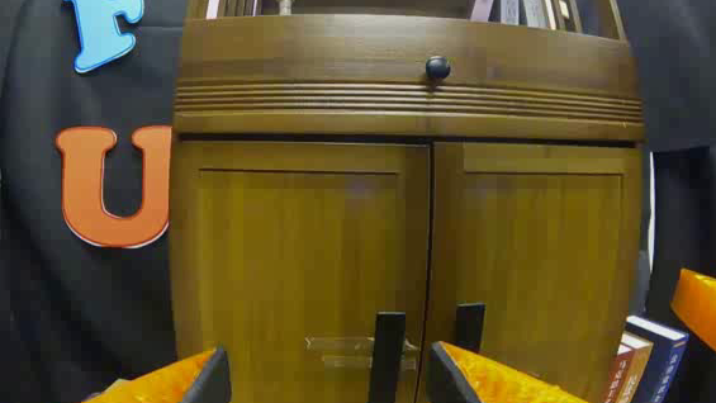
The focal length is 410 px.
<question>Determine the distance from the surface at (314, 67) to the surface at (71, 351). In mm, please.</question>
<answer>About 960 millimetres.</answer>
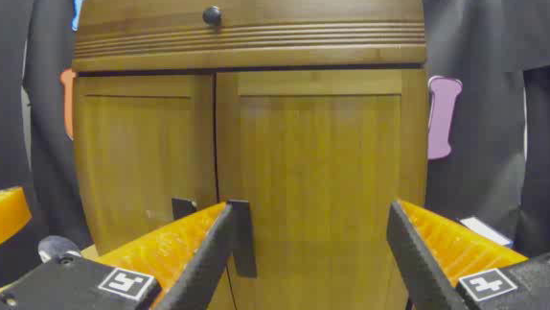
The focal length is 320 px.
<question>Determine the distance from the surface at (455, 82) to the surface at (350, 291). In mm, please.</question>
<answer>About 884 millimetres.</answer>
